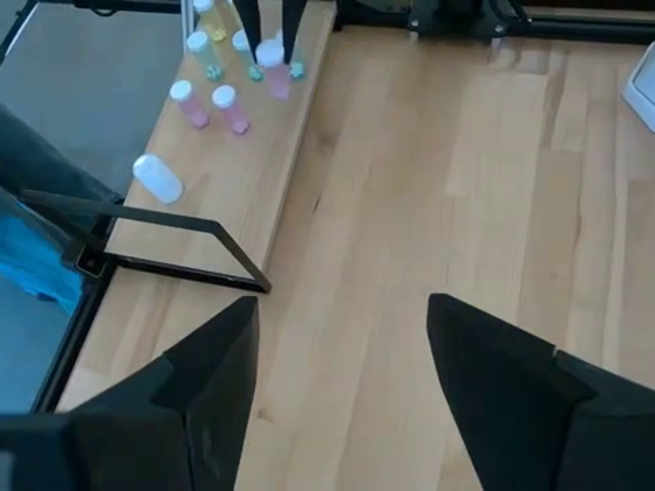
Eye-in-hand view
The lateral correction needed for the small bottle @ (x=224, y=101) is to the left.
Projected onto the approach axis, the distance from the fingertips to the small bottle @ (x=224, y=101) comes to 0.42 m.
